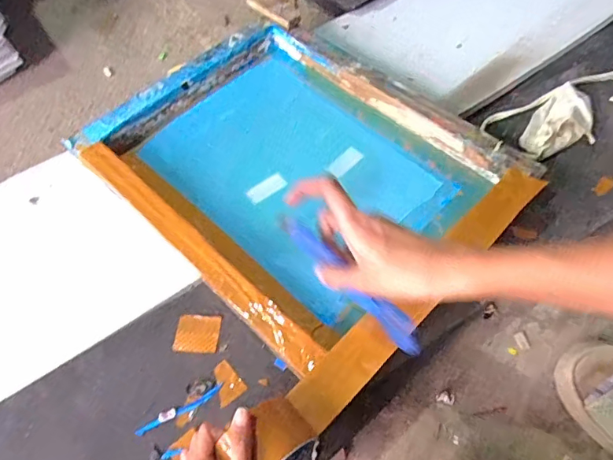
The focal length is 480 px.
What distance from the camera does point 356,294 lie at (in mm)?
368

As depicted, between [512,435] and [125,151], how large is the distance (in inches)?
23.00

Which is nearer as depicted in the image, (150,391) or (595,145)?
(150,391)

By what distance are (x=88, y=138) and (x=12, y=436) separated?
0.347 metres

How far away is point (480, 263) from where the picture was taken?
31.8 centimetres

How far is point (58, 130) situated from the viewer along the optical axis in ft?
2.441

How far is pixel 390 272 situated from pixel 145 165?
0.416 metres

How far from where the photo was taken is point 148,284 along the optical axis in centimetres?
55.3

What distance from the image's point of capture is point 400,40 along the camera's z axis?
29.75 inches

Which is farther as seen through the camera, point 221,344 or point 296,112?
point 296,112

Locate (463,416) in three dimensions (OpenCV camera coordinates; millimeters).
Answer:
(174, 206, 537)

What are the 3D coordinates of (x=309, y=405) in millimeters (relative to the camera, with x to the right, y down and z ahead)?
(3, 160, 443)

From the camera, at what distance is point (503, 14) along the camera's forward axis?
2.577 ft

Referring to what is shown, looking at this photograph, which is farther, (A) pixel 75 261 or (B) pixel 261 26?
(B) pixel 261 26

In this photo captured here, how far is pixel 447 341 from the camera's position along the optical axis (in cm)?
56.0

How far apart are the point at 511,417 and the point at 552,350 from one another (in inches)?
3.69

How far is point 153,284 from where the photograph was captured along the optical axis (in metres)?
0.552

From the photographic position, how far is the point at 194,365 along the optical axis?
50.2 centimetres

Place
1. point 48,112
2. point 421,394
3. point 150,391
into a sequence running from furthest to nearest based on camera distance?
point 48,112 > point 421,394 > point 150,391

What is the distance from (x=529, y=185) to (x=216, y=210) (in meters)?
0.362

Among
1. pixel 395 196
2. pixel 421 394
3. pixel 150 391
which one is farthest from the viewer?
pixel 395 196

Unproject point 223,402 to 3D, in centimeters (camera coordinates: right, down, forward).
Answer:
(-8.3, 17.2, 48.4)

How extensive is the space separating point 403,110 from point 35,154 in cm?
54.0
